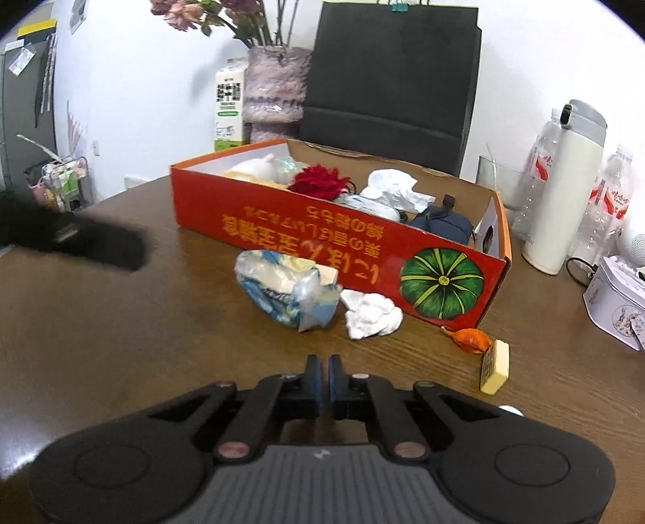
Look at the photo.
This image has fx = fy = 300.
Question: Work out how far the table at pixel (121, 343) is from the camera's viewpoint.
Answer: approximately 17.0 cm

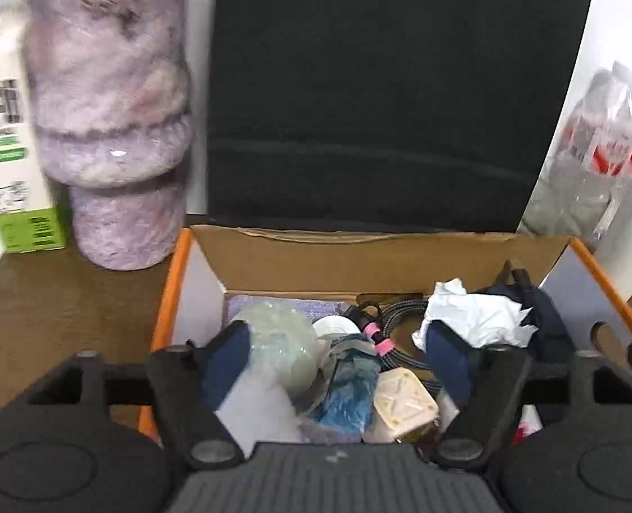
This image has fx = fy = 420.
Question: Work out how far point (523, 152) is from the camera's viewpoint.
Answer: approximately 28.5 cm

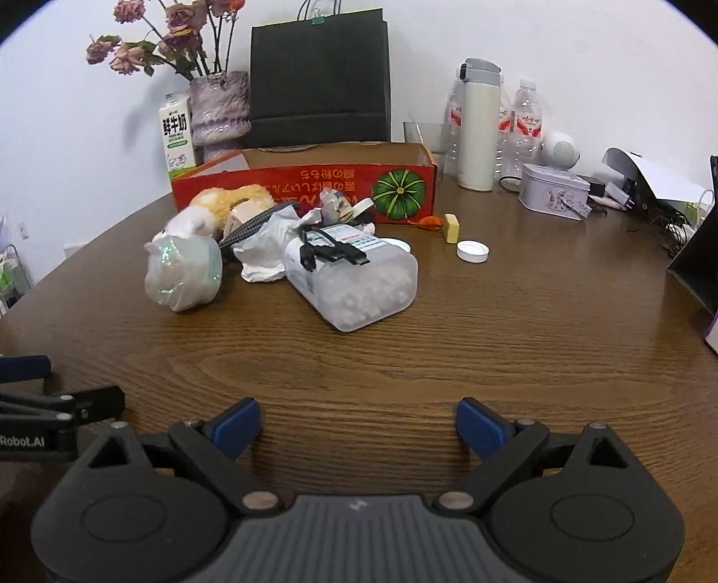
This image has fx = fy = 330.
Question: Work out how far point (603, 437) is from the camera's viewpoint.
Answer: approximately 7.0 cm

